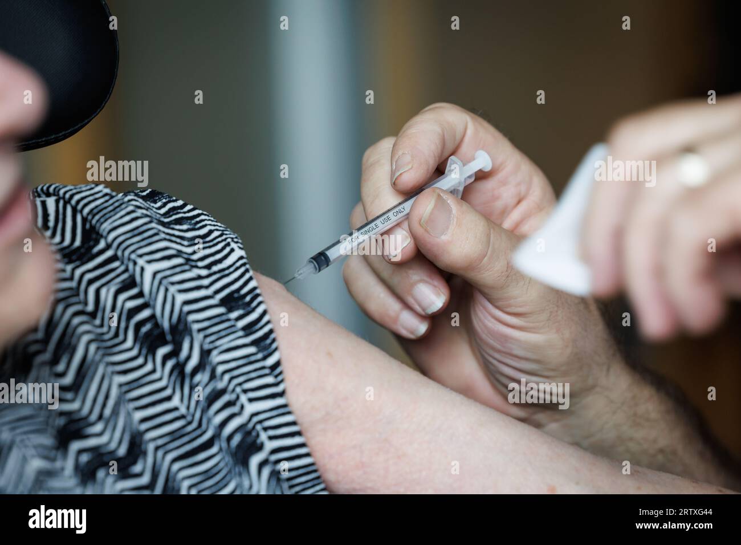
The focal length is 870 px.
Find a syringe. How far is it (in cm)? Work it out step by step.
Pixel: (395, 214)
Opposite edges: (285, 283), (488, 155)
Size in pixels = √((488 - 285)² + (283 - 155)²) = 240 px
Actual size ≈ 9.5 cm
Depth = focal length × actual size / size in pixels = 870 × 9.5 / 240 = 34.4 cm
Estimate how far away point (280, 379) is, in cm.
27.4
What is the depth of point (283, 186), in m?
0.424
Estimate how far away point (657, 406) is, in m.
0.376
